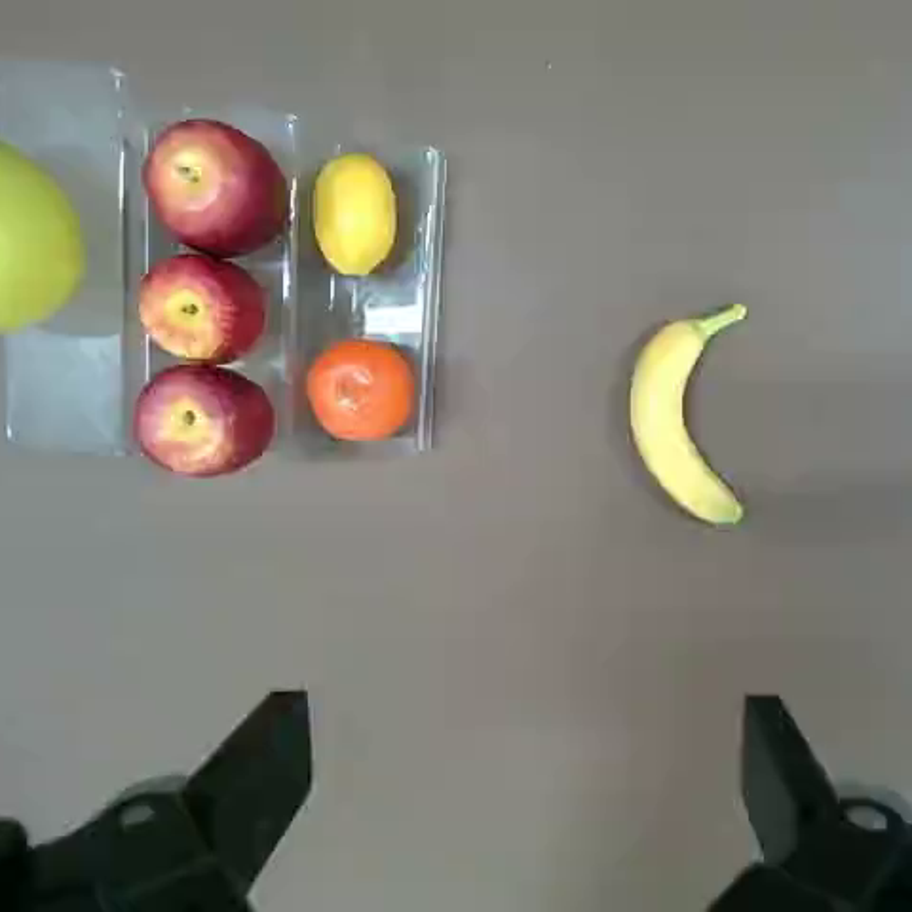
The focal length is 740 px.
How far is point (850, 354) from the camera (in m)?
0.582
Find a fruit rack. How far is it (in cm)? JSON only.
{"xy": [78, 369], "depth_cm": 52.5}
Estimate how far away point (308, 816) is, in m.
0.654
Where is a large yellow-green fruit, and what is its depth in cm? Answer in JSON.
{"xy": [19, 227], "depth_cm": 38.1}
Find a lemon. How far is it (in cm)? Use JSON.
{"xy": [352, 190], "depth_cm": 50.2}
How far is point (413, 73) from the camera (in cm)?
55.6
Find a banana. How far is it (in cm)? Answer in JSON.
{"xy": [665, 445], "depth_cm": 58.0}
